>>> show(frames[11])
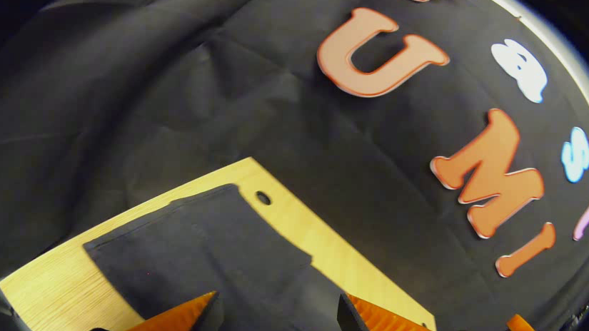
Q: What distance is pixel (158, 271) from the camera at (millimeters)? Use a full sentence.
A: Measured from the camera, pixel (158, 271) is 278 millimetres away.
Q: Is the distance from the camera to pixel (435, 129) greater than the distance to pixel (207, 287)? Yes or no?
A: Yes.
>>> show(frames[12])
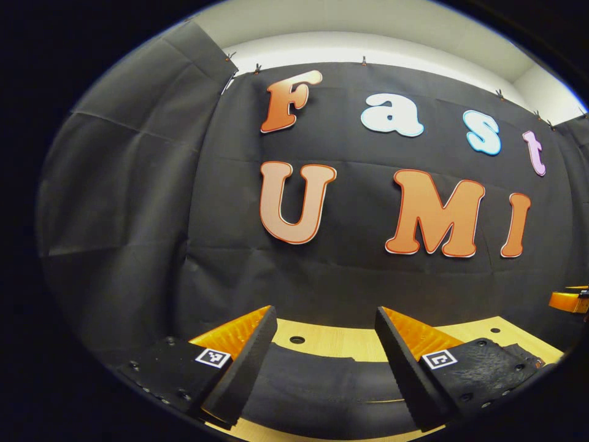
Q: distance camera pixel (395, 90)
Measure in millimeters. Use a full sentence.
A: The distance between the lens and pixel (395, 90) is 545 millimetres.
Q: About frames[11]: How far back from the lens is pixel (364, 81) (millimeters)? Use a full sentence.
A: The z-distance from the camera to pixel (364, 81) is 585 millimetres.
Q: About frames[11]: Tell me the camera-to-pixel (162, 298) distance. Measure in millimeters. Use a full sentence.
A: The camera is separated from pixel (162, 298) by 243 millimetres.
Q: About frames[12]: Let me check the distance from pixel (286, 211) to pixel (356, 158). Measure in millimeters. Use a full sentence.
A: Between pixel (286, 211) and pixel (356, 158), the distance is 331 millimetres.
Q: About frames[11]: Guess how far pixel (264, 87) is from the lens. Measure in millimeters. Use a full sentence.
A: Along the camera's viewing axis, pixel (264, 87) is 725 millimetres out.
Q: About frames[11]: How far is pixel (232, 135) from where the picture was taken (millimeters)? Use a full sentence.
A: Seen from the camera, pixel (232, 135) lies at a depth of 815 millimetres.
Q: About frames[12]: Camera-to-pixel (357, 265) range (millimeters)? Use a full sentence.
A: Pixel (357, 265) sits 662 millimetres from the camera.
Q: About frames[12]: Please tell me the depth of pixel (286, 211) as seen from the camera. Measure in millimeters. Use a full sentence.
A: Pixel (286, 211) has a depth from the camera of 722 millimetres.
